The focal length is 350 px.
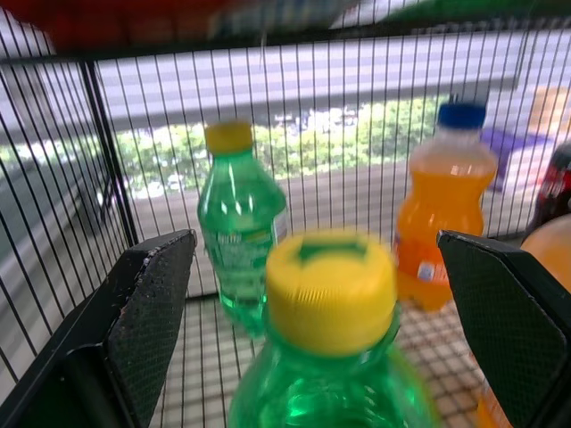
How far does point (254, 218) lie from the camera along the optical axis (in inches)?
9.34

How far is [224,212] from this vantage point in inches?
9.40

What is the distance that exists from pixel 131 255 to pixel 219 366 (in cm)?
22.5

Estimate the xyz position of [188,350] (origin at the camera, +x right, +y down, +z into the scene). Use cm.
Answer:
(-8.0, 11.2, 28.8)

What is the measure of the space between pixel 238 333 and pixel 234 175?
14.2cm

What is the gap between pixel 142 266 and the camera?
0.235 feet

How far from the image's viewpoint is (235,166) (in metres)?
0.236

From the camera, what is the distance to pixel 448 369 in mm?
248

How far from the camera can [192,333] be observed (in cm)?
30.4

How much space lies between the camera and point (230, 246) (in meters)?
0.248

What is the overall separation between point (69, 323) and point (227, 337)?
9.79 inches

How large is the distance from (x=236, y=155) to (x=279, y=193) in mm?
40

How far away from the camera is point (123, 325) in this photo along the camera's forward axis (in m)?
0.061

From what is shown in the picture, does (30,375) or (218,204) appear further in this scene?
(218,204)

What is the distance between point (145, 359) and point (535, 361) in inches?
2.86

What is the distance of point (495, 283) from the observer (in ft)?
0.249

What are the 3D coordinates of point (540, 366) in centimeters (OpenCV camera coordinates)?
(4.6, 2.7, 6.3)

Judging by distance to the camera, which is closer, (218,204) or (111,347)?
(111,347)

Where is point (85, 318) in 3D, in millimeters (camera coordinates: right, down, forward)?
(-35, 18, 61)

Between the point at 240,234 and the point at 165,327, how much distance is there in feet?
0.539

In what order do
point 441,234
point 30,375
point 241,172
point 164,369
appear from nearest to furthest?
point 30,375, point 164,369, point 441,234, point 241,172

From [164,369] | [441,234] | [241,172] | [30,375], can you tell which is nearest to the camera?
[30,375]
